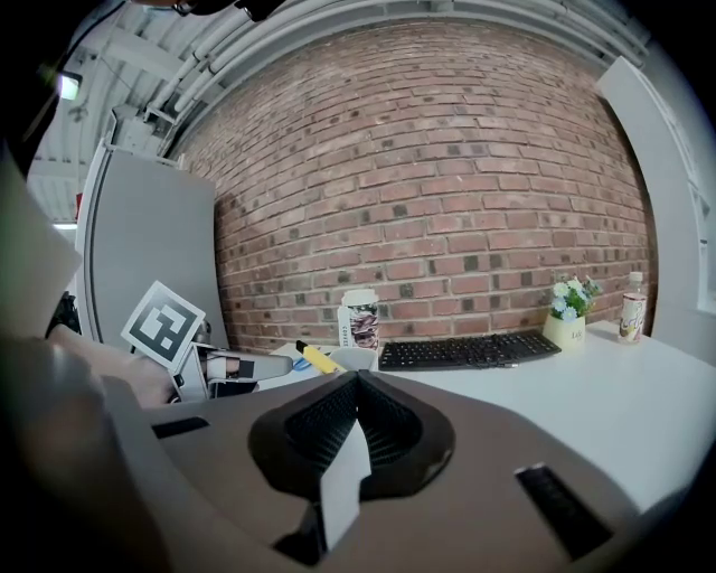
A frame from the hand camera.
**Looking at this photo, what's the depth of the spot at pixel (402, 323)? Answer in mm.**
I'd estimate 488 millimeters.

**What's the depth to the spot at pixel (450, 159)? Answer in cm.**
Approximately 40 centimeters.

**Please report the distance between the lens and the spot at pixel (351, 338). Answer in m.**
Roughly 0.38 meters.

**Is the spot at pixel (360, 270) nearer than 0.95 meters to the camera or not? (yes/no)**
Yes

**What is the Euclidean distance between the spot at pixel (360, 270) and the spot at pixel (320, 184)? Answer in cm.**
About 33 centimeters.

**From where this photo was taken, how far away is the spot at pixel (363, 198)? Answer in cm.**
About 48 centimeters.

